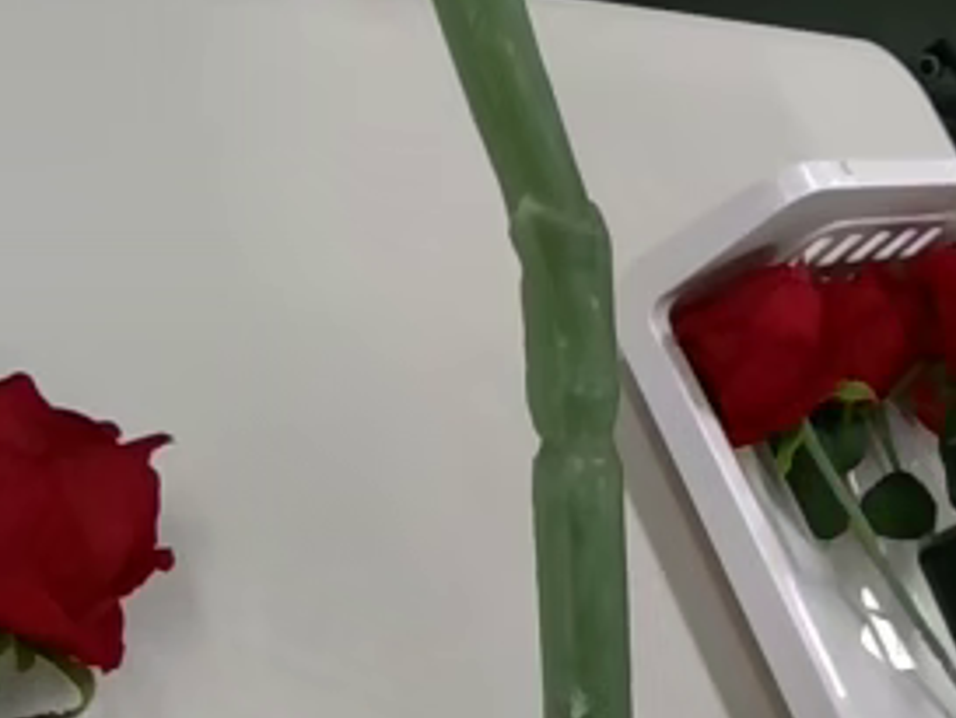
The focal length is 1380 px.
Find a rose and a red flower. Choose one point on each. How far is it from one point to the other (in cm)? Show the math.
Rose: at (758, 351), depth ≈ 57.2 cm
Red flower: at (5, 506), depth ≈ 34.7 cm
Offset in the image plane ≈ 21.9 cm
Depth offset = 57.2 − 34.7 = 22.5 cm
Total distance = √(offset in the image plane² + depth offset²) = √(21.9² + 22.5²) = 31.4 cm
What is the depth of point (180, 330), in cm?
48.1
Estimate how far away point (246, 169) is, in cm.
53.7
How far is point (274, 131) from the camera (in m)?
0.556
